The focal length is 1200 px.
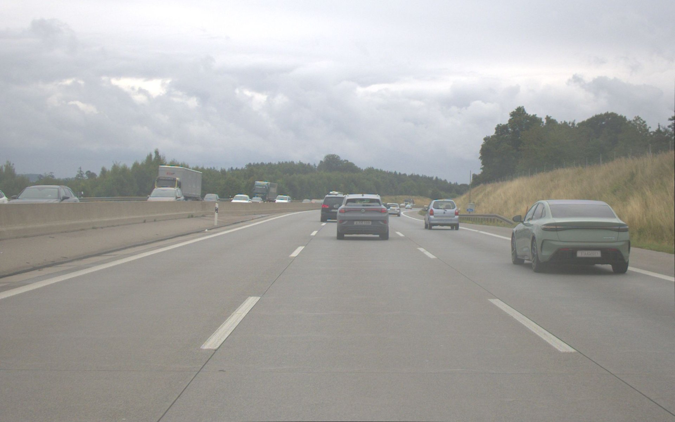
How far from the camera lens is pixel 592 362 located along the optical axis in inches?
433

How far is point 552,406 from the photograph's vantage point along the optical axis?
28.5ft

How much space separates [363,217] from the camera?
1579 inches

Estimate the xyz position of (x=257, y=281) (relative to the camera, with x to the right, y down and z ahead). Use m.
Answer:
(-1.34, 1.27, 20.74)

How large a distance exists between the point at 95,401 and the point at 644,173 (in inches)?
2474

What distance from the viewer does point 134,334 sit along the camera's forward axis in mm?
12955

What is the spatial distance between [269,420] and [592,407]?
2.38 meters

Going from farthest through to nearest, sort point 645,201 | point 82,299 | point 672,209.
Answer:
point 645,201, point 672,209, point 82,299

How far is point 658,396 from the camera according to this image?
9.13 m

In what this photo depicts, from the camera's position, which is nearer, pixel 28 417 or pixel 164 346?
pixel 28 417

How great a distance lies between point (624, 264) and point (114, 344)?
12.5m

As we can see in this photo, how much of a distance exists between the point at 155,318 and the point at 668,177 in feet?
167

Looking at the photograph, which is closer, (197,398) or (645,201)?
(197,398)

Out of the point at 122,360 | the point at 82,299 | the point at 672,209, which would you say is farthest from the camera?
the point at 672,209

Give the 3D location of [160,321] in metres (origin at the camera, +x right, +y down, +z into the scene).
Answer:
(-2.07, 1.36, 14.33)

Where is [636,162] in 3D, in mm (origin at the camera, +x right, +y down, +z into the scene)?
(18873, -2764, 75377)

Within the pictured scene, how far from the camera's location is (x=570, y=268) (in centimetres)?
2268

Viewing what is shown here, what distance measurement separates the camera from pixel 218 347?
11.9 metres

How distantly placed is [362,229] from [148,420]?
1263 inches

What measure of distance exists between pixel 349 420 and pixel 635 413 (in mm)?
2069

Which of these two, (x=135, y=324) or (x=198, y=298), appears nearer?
(x=135, y=324)

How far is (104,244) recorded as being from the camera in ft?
107

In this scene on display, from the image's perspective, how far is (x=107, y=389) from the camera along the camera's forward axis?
30.7 feet
